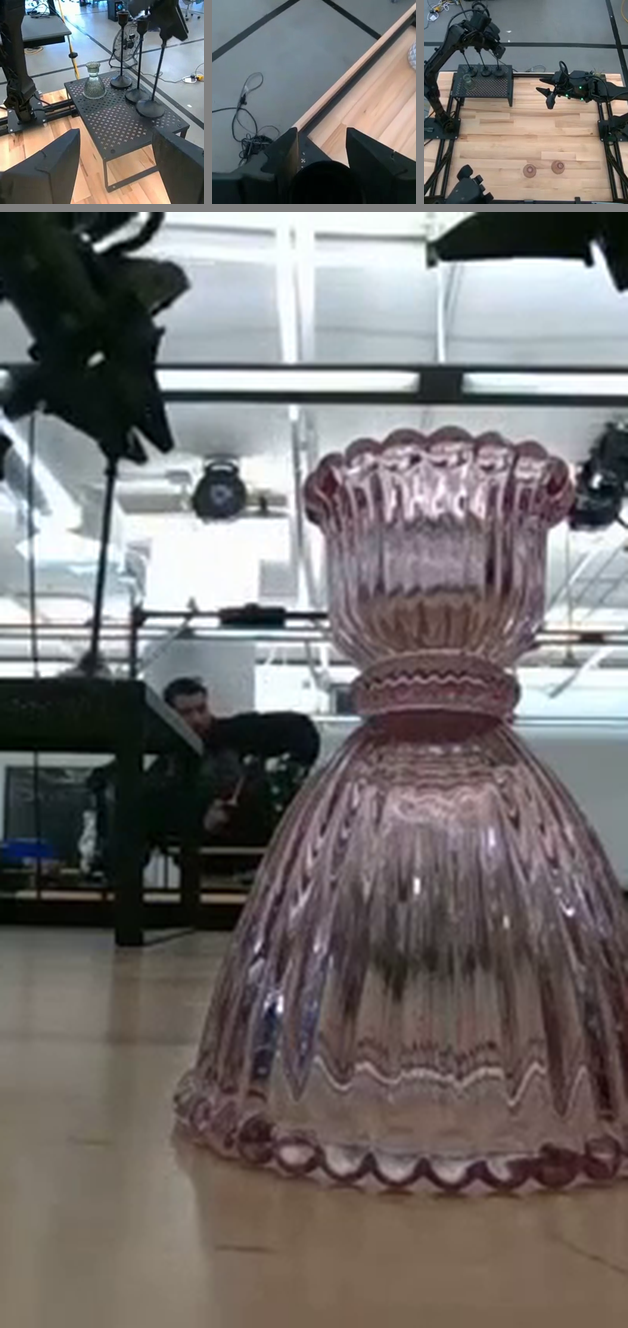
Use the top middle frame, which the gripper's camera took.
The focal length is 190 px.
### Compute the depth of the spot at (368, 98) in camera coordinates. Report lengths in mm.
around 503mm

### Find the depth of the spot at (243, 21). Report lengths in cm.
around 163.3cm

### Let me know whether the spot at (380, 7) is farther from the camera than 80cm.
yes

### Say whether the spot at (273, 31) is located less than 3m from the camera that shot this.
yes

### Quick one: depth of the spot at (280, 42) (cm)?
around 158.8cm

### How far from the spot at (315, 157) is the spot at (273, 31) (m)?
around 1.539m

